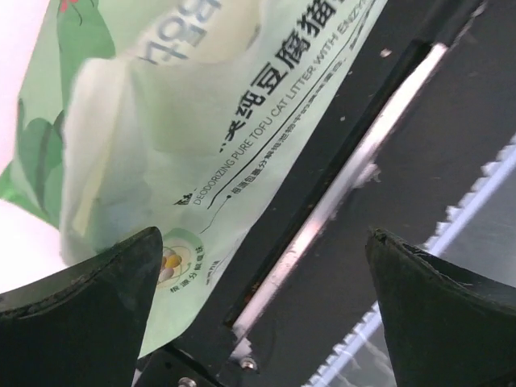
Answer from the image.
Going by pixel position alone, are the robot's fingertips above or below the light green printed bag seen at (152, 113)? Below.
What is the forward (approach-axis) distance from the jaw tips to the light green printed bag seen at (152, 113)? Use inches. 0.3 in.
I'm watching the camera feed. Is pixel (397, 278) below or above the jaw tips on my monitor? Below.
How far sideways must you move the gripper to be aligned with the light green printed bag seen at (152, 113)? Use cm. Left 3.4 cm.
